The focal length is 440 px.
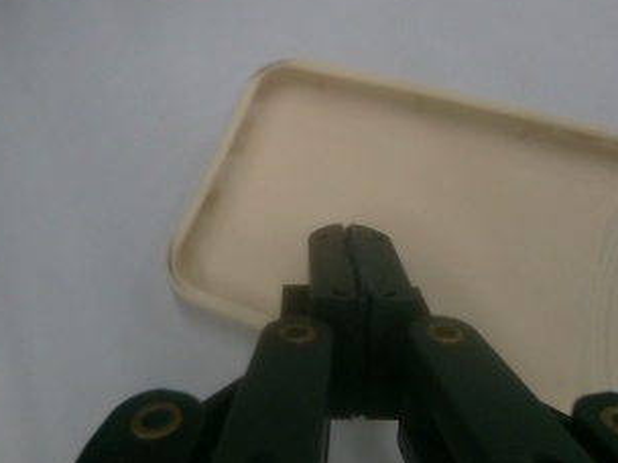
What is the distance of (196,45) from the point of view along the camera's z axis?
15.5 centimetres

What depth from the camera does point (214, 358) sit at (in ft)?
0.397

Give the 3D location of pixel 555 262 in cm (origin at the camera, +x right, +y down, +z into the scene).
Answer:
(6.6, 0.8, 11.8)

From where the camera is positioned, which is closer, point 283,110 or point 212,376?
point 212,376

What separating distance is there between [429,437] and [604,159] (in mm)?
103

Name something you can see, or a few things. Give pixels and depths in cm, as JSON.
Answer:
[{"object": "beige phone case", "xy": [442, 189], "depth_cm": 12.8}]

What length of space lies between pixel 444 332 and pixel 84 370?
4.06 inches

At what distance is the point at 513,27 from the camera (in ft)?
0.473

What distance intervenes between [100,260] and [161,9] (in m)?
0.096

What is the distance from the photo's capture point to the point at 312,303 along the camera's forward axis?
0.077 meters

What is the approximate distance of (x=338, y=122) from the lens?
13.9cm

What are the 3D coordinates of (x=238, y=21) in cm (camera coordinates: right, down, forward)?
(-2.5, -7.5, 15.7)

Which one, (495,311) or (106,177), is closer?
(495,311)

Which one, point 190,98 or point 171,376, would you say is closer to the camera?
point 171,376

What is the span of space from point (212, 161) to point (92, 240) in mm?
45

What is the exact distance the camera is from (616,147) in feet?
0.401

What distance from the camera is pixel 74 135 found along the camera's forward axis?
5.86 inches

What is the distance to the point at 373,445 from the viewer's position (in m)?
0.103
